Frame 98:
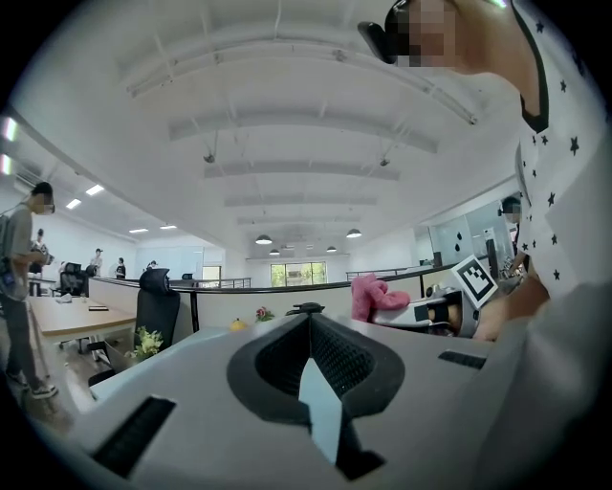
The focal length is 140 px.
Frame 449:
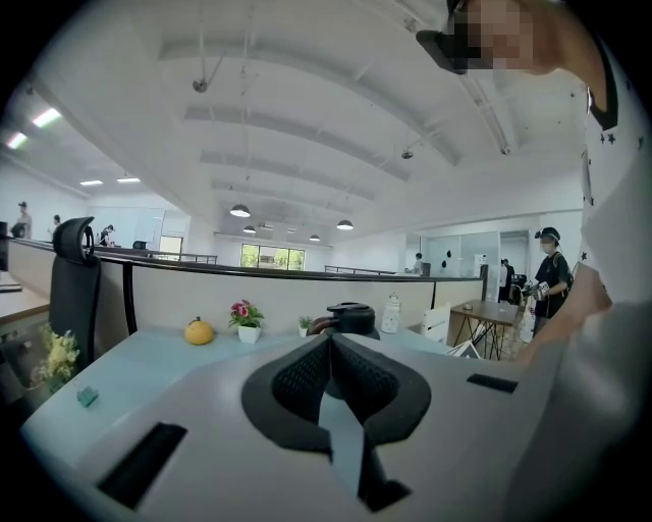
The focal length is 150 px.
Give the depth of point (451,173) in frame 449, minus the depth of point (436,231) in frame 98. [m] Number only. -1.22
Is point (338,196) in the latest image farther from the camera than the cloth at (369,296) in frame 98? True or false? True.
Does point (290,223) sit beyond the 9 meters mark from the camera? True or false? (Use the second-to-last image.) False.
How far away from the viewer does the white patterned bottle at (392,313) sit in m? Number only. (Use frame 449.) 0.68
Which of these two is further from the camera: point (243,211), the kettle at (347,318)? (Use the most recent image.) point (243,211)
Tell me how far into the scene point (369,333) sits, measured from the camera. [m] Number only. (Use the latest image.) 0.32
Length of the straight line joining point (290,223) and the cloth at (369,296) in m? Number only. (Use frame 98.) 5.66
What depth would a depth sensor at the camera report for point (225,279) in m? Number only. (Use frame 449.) 0.51
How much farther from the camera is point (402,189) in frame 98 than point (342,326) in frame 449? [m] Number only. 3.58
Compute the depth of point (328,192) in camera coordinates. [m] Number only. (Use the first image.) 4.58
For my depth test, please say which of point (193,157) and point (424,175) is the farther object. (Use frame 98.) point (424,175)
